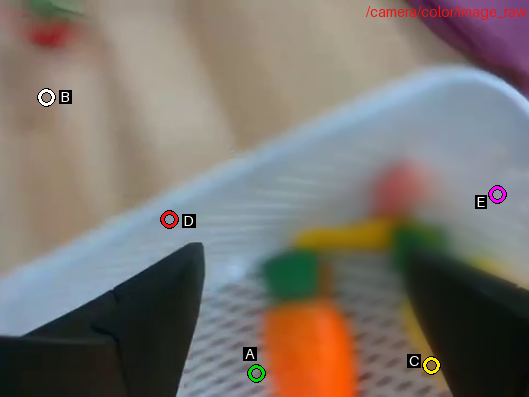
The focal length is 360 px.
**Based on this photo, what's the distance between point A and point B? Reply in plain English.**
Point A and point B are 21.8 cm apart.

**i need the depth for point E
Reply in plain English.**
From the lens, point E is about 13.7 cm away.

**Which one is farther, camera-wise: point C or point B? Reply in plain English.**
Of point C and point B, the more distant from the viewpoint is point B.

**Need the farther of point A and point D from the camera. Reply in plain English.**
Depth comparison of point A and point D: the farther is point A.

